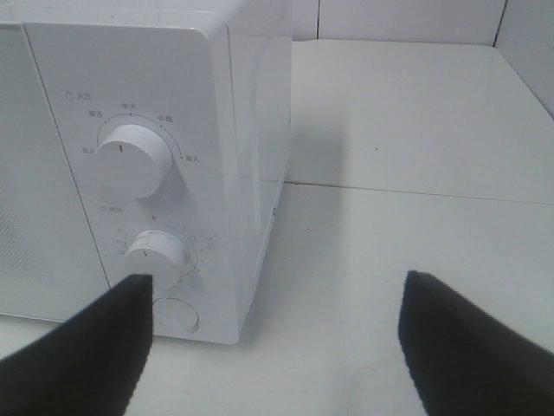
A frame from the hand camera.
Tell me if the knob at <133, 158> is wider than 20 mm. Yes.
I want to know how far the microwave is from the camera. About 226 mm.
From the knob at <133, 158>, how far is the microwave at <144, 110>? About 26 mm.
